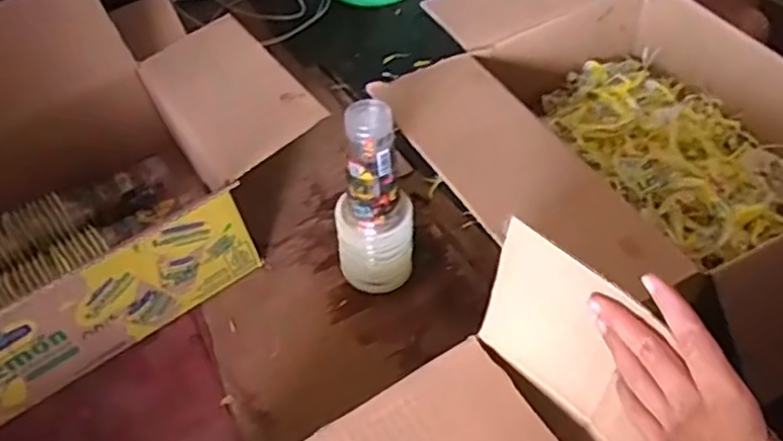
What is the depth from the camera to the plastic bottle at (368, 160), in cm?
59.2
